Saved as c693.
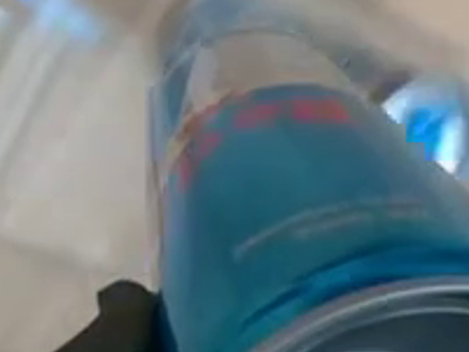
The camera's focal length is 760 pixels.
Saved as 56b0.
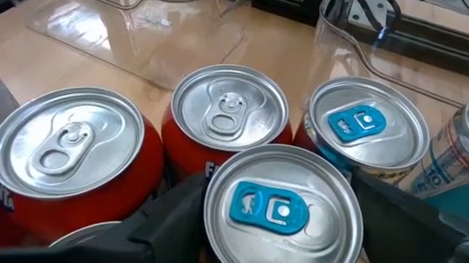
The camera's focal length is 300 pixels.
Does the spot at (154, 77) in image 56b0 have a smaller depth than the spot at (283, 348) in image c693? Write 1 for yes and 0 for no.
0
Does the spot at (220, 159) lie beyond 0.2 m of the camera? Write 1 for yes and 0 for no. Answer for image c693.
0
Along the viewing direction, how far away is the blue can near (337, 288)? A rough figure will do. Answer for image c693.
About 0.07 m.
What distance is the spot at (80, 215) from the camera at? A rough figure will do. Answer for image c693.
About 0.33 m.
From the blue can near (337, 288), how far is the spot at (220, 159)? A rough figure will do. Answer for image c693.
About 0.04 m.
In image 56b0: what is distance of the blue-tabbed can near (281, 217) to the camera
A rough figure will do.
About 0.09 m.
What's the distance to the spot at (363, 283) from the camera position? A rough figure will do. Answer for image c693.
About 0.07 m.
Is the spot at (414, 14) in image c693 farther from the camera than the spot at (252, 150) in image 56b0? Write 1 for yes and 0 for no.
1
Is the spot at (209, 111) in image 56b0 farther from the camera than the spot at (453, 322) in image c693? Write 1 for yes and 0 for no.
1
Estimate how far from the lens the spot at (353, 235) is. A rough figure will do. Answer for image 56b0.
About 0.09 m.
